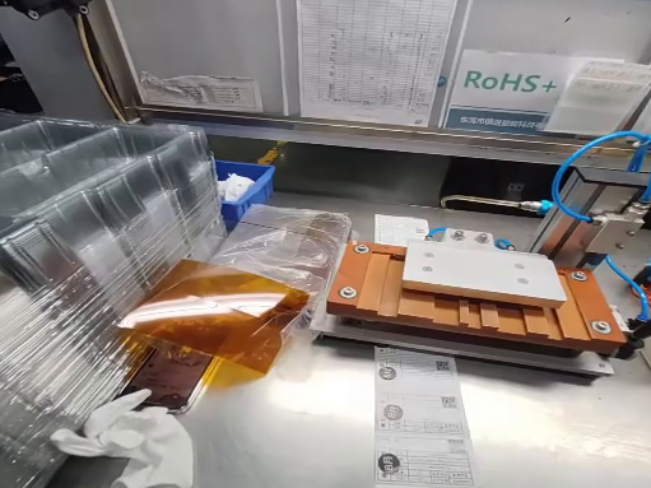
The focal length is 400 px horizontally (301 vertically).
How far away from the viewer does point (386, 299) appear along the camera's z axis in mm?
434

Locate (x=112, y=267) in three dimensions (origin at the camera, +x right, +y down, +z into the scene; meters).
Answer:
(-0.187, 0.026, 0.368)

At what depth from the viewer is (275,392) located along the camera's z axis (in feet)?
1.41

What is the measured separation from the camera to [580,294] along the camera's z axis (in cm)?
43.8

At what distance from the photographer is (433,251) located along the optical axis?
462 millimetres

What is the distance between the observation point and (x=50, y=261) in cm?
30.6

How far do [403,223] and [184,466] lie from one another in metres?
0.51

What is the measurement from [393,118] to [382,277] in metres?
0.36

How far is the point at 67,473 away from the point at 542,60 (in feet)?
2.62

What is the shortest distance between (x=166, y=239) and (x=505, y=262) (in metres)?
0.38

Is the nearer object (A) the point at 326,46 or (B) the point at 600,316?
(B) the point at 600,316

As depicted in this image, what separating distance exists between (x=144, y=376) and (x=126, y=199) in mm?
257

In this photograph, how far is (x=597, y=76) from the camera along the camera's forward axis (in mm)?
503

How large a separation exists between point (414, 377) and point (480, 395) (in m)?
0.07

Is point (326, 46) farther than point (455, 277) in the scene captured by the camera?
Yes

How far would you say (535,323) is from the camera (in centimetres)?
40.8

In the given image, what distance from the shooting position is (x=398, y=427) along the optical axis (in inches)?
15.63

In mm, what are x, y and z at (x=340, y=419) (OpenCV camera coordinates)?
(16, 230, 402)

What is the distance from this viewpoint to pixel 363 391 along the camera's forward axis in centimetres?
42.8

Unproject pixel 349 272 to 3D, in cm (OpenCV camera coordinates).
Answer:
(2.9, 4.4, 46.3)
